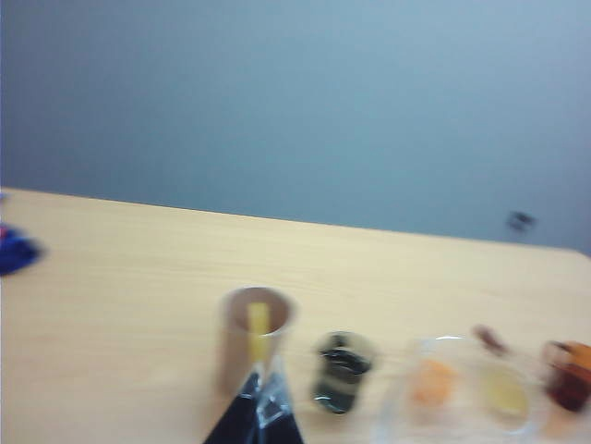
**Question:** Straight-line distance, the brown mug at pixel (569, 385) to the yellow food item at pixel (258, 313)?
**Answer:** 38.5 cm.

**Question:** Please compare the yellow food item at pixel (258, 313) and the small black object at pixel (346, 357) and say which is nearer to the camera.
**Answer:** The yellow food item.

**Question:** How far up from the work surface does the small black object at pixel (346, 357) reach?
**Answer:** 5.5 cm.

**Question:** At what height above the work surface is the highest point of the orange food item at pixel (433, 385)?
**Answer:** 4.9 cm.

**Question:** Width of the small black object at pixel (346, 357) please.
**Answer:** 4.2 cm.

